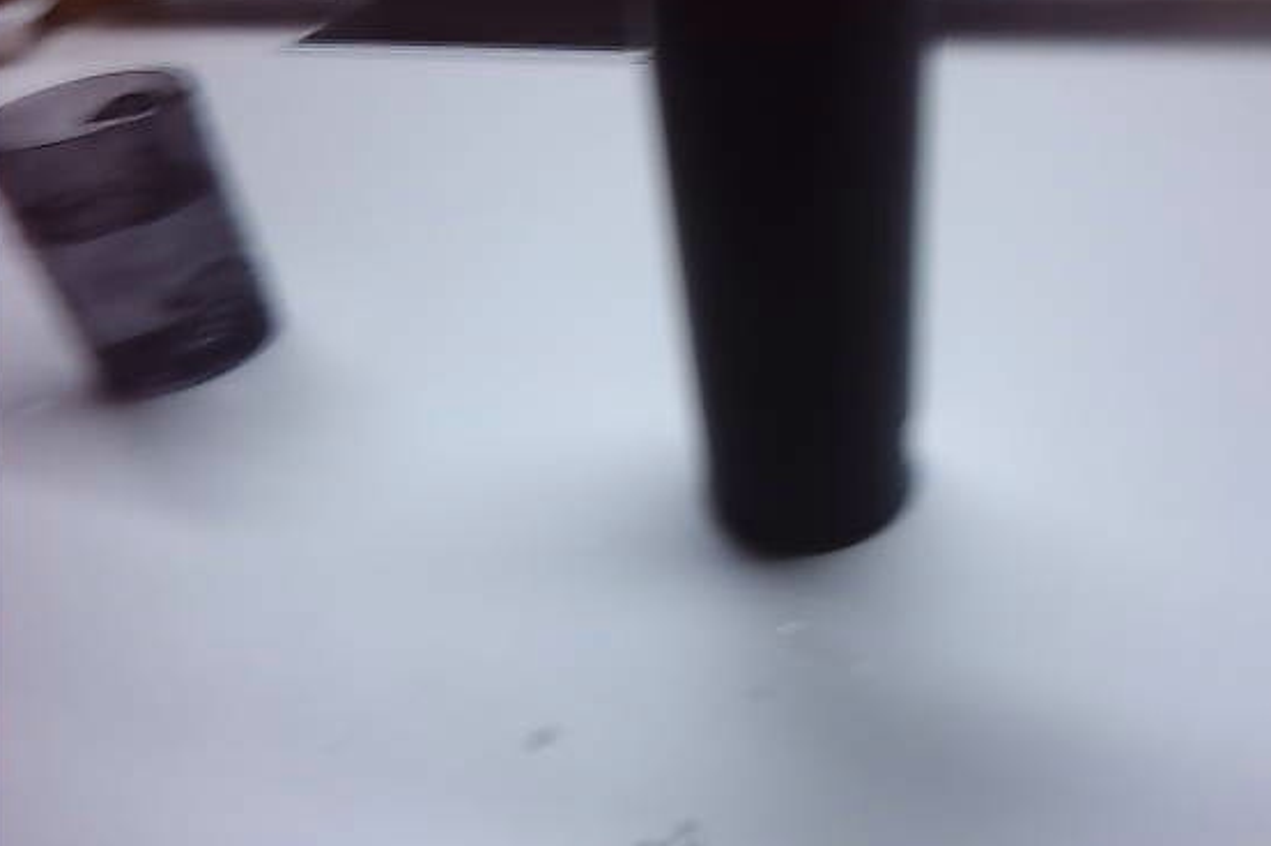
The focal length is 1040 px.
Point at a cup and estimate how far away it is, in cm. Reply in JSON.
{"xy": [136, 224], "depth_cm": 36.5}
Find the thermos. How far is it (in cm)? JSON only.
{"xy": [794, 233], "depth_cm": 23.2}
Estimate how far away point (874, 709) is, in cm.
24.9
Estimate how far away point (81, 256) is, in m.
0.365
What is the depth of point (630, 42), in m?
0.652
